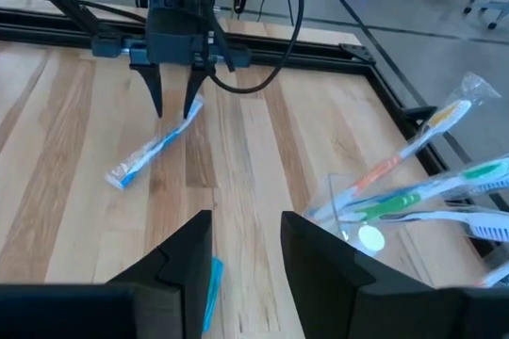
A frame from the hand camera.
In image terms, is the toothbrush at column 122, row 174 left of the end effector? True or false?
true
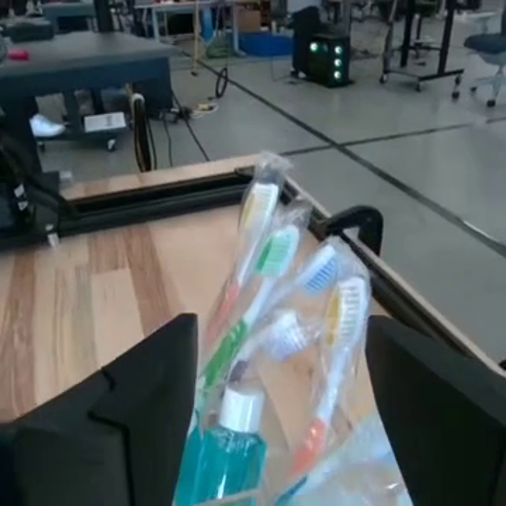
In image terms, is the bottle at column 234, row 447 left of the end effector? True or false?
true
